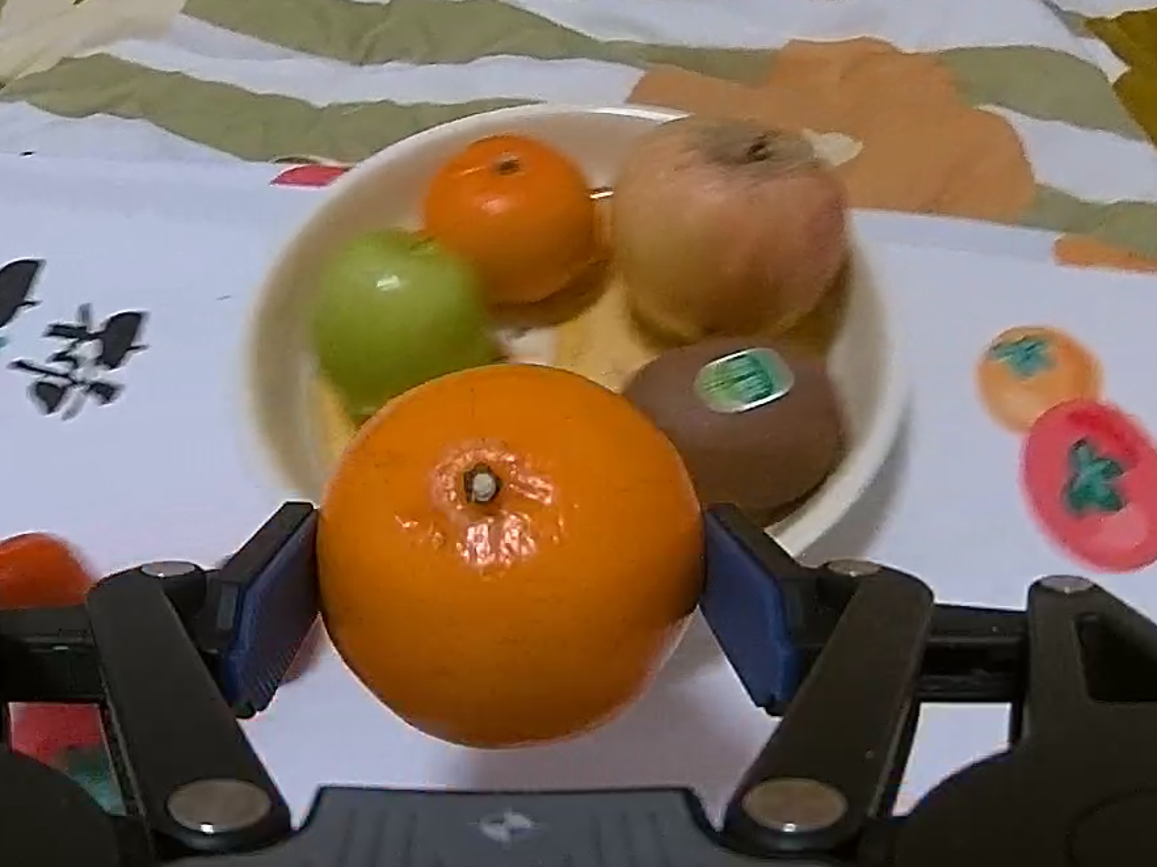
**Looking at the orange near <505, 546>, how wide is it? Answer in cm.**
5.1 centimetres

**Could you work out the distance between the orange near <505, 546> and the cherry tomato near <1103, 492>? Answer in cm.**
23.6 centimetres

